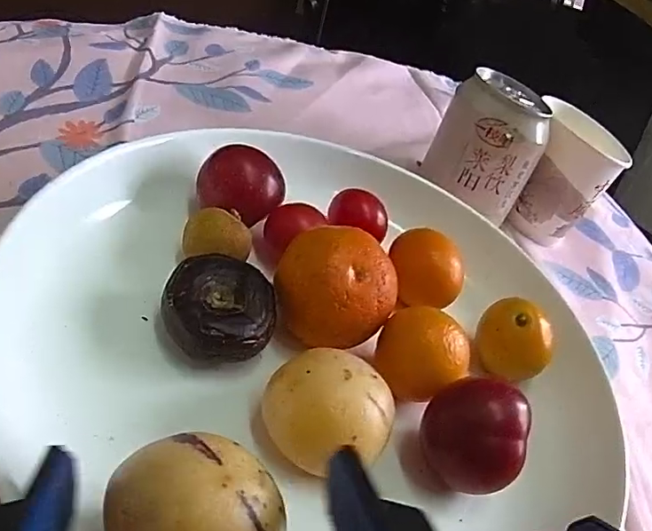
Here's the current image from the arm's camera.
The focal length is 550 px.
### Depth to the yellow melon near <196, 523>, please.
I'd say 9.5 centimetres.

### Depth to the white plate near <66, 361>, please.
I'd say 16.5 centimetres.

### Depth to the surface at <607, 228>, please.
I'd say 41.0 centimetres.

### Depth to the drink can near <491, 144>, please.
I'd say 30.3 centimetres.

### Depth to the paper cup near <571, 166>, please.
I'd say 32.1 centimetres.

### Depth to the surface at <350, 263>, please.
I'd say 19.5 centimetres.

